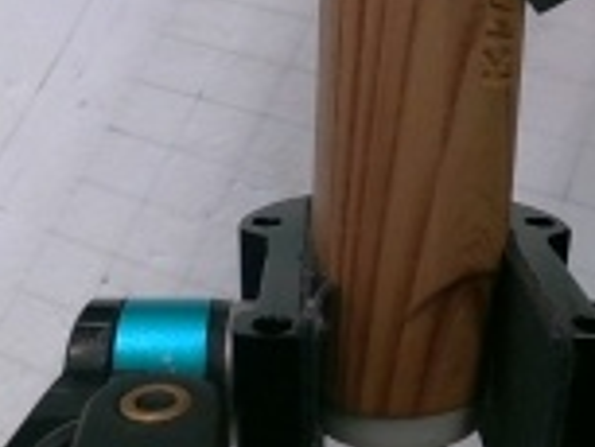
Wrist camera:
From the camera's viewpoint, the closer of the spot at pixel column 511, row 367 and the spot at pixel column 200, row 176 is the spot at pixel column 511, row 367.
The spot at pixel column 153, row 429 appears at a camera distance of 67 mm.
The segment joining the spot at pixel column 200, row 219 and the spot at pixel column 355, row 141 has a length of 174 mm.
Between the spot at pixel column 355, row 141 and the spot at pixel column 68, row 126, the one that comes first in depth is the spot at pixel column 355, row 141.
In camera coordinates, the spot at pixel column 122, row 406 has a depth of 70 mm.
In this image, the depth of the spot at pixel column 200, row 219 is roughly 253 mm.
